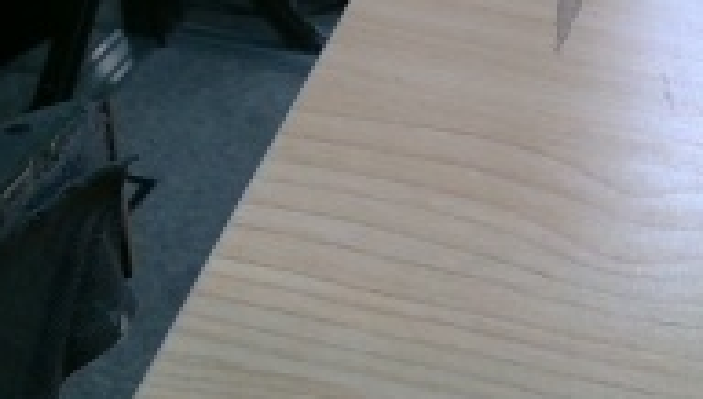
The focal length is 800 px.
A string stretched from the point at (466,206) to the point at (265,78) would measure 50.7 in.
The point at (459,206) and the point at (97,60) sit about 54.2 in from each other.
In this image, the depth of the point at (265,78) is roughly 57.0 in.
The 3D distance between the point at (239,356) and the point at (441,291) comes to 1.7 in.
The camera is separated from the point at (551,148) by 8.3 in.
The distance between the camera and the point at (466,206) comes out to 7.6 in.
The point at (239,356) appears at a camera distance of 6.3 in.
